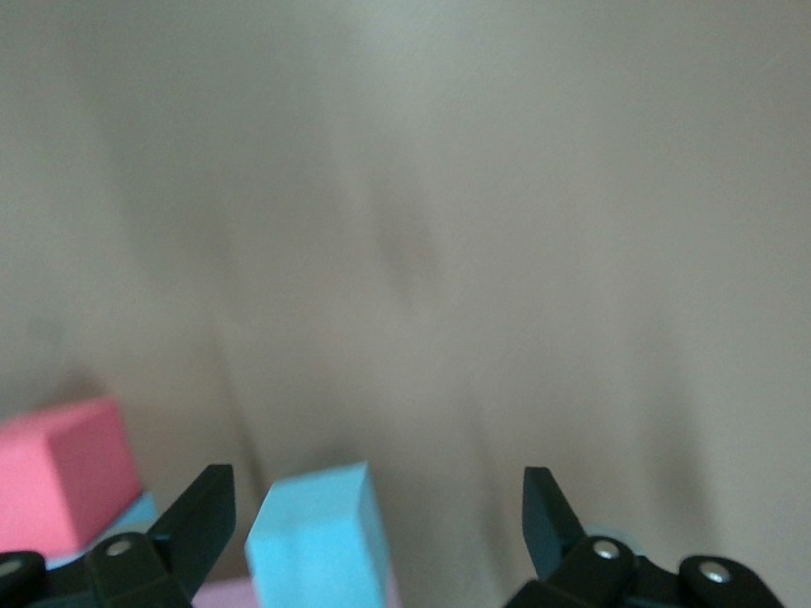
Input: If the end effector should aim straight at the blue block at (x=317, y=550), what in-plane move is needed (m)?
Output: Left: 0.032 m and down: 0.053 m.
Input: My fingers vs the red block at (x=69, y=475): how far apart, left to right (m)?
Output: Left: 0.159 m.
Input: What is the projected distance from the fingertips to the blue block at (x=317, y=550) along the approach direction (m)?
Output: 0.054 m.
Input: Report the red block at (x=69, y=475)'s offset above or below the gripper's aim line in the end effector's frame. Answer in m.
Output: Down: 0.027 m.
